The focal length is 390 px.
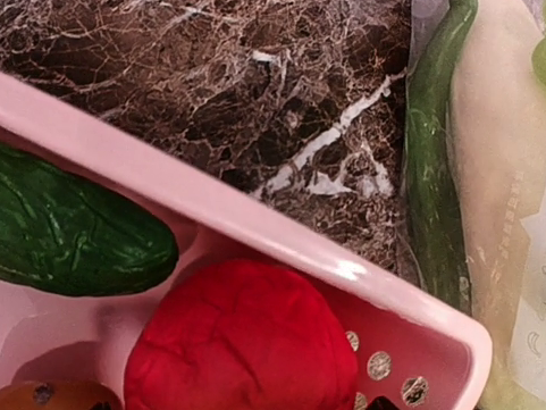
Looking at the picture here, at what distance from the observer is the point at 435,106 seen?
142 mm

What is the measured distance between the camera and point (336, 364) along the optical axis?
8.5 cm

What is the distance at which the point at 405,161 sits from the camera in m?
0.165

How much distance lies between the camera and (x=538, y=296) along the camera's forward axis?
101 mm

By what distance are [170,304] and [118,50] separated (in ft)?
0.276

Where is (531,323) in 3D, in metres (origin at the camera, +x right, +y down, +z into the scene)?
(0.084, 0.037, 0.103)

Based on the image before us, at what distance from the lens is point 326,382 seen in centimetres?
8.2

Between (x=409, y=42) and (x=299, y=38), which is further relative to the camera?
(x=409, y=42)

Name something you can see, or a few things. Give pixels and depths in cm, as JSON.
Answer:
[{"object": "dark green cucumber", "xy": [3, 209], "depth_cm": 7.5}]

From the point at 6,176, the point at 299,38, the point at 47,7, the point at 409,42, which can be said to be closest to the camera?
the point at 6,176

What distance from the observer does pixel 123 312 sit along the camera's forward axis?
126 mm

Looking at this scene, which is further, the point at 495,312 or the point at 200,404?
the point at 495,312

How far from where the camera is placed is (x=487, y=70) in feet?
0.403

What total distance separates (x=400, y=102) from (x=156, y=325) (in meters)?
0.137

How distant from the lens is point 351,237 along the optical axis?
0.536 ft

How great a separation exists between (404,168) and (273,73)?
0.241 feet

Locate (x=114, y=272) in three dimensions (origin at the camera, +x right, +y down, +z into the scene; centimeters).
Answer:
(-4.0, 1.7, 9.1)

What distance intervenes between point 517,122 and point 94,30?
0.145m
